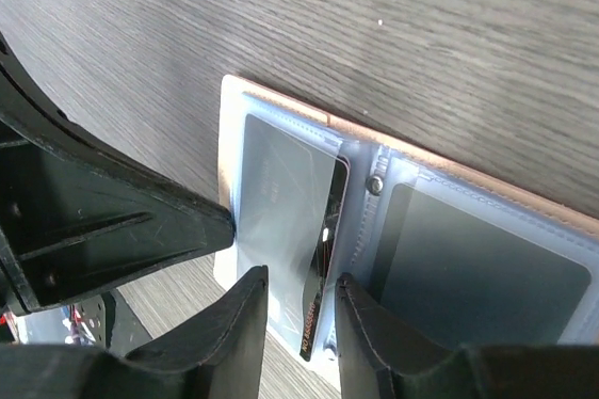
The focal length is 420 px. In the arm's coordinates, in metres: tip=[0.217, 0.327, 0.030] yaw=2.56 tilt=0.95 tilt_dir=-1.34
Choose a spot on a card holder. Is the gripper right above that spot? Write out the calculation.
Card holder: at (478, 260)
Spot straight below the gripper: (310, 275)
Gap right in the picture ≈ 0.058 m
Gap up in the picture ≈ 0.020 m
Picture right, in the arm's axes = (cos(yaw), sin(yaw)) = (cos(2.56), sin(2.56)) = (-0.836, 0.549)
Picture up, in the arm's axes = (-sin(yaw), cos(yaw)) = (-0.549, -0.836)
Move = gap right × picture right + gap up × picture up = 0.058 × (-0.836, 0.549) + 0.020 × (-0.549, -0.836) = (-0.059, 0.015) m
Goal = tip + move = (0.217, 0.327) + (-0.059, 0.015) = (0.158, 0.342) m
Length of the move = √((-0.059)² + 0.015²) = 0.061 m
Lined up (within 0.02 m)? 0.061 ≥ 0.02, so no
